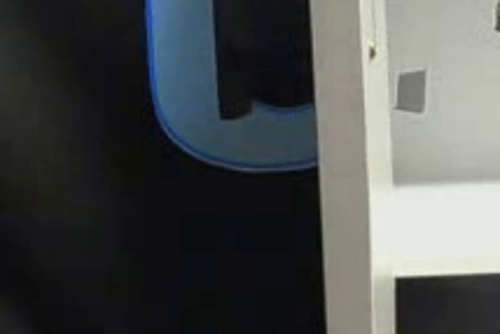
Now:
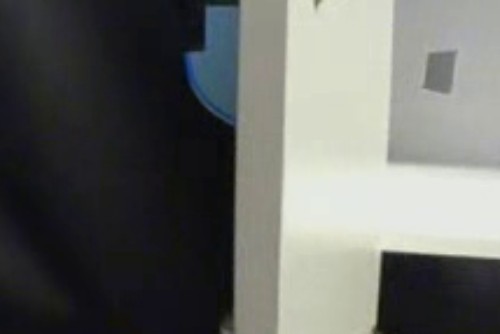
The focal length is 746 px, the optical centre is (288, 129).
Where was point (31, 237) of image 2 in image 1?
[11, 289]
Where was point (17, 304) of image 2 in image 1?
out of view
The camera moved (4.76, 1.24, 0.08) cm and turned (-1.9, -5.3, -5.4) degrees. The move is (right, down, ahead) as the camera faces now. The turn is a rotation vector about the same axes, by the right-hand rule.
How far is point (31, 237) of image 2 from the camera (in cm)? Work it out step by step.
In image 1: (11, 289)
Lens distortion: too large to triangulate
Depth ≈ 93.1 cm
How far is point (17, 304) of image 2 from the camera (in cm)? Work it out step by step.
In image 1: out of view, so can't triangulate
Depth ≈ 93.7 cm
